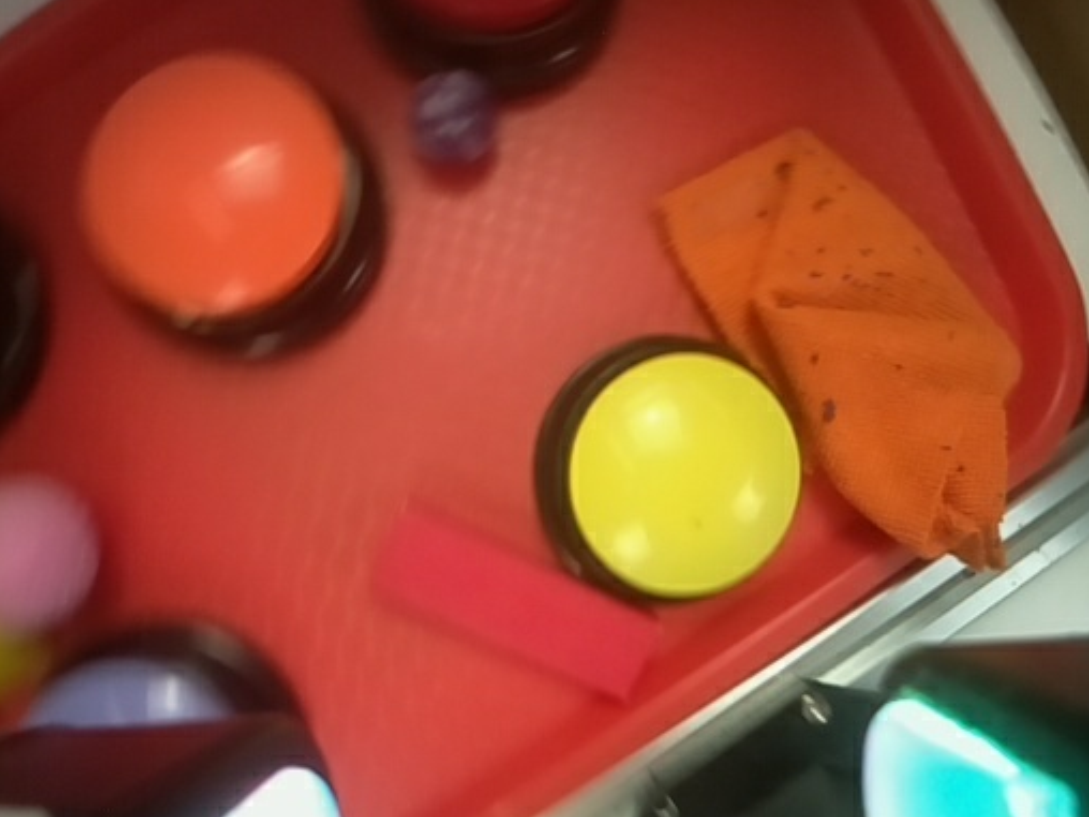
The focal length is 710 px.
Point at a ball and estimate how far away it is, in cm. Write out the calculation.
Position in the image: (455, 116)
Edges: (453, 71), (453, 168)
Span in pixels = 168 - 71 = 97 px
True span ≈ 2.7 cm
Distance = focal length × true span / span in pixels = 710 × 2.7 / 97 = 19.8 cm
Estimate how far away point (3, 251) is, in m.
0.197
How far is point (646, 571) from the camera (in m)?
0.214
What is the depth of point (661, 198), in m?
0.231
